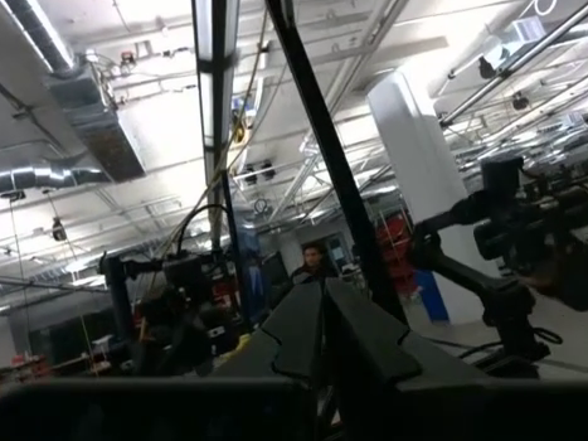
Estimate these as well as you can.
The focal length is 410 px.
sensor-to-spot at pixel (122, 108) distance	265 cm.
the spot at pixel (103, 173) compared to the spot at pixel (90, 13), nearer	The spot at pixel (90, 13).
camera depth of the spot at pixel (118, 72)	242 cm.
